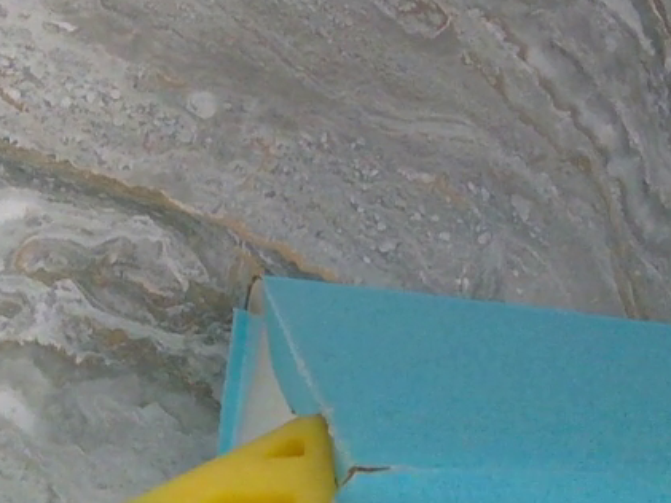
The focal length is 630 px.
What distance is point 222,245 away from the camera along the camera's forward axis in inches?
8.38

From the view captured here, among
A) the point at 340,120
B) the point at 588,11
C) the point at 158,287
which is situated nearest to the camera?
the point at 158,287

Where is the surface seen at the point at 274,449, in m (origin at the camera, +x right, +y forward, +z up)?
(-0.008, 0.082, -0.026)

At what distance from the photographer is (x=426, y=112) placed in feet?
0.778

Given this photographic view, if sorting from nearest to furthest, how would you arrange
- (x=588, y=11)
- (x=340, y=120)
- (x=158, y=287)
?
(x=158, y=287)
(x=340, y=120)
(x=588, y=11)

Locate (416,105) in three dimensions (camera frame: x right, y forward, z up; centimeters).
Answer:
(3.1, 23.6, 5.6)

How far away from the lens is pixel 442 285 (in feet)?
0.756

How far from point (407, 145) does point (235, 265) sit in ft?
0.256

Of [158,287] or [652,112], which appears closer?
[158,287]

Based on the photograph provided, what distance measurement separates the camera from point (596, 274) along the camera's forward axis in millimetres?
247

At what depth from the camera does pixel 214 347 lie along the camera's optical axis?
208mm

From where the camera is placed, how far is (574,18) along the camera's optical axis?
10.19 inches

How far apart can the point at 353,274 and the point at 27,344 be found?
108mm

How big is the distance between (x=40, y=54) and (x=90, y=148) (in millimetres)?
36

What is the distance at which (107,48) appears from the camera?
0.692 ft

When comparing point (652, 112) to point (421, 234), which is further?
point (652, 112)

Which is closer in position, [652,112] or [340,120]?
[340,120]

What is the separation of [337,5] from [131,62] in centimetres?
7.9

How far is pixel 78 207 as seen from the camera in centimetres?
20.3

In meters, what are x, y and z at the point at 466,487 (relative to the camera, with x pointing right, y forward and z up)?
(0.015, 0.074, -0.027)

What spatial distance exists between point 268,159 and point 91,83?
0.214 ft

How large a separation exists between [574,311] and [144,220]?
16.3 cm

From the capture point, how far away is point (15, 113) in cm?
20.1
